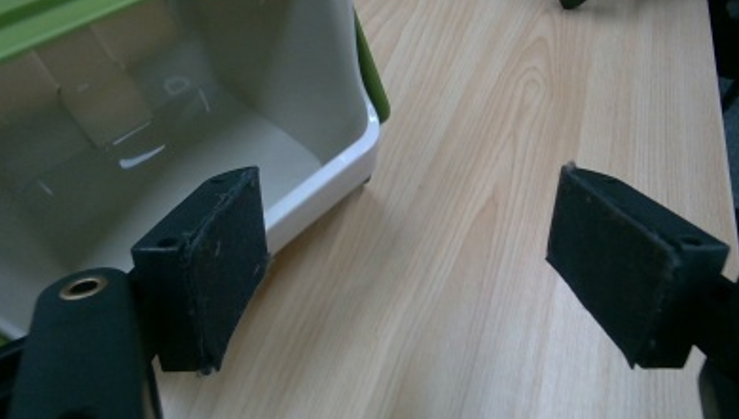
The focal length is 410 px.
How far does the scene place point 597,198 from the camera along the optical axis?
0.085 metres

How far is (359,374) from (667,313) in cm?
13.1

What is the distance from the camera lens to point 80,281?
0.070m

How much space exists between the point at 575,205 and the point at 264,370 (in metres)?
0.144

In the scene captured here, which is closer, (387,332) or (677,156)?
(387,332)

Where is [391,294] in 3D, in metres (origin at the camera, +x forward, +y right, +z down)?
(0.196, 0.010, 0.041)

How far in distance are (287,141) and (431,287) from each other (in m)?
0.126

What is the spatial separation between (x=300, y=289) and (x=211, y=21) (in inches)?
6.72

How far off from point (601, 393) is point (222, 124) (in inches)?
9.90

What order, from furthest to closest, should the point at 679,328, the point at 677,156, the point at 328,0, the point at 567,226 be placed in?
the point at 677,156 > the point at 328,0 > the point at 567,226 > the point at 679,328

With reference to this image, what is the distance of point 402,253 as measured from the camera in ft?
0.684

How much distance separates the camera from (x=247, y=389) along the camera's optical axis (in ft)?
0.571

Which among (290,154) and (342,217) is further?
(290,154)

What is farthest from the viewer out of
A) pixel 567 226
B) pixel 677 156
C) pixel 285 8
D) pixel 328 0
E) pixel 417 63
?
pixel 417 63

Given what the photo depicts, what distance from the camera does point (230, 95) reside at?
0.912 feet

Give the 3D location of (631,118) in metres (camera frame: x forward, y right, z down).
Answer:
(0.256, 0.168, -0.058)

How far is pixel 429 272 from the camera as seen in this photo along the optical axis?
0.664ft

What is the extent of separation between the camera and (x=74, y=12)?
0.101 metres

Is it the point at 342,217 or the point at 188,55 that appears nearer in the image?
the point at 342,217

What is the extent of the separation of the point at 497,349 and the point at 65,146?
0.866 ft

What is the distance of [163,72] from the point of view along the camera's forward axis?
0.262 meters

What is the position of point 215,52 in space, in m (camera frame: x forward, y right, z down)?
(0.263, -0.098, -0.100)

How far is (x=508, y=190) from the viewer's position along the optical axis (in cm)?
22.7
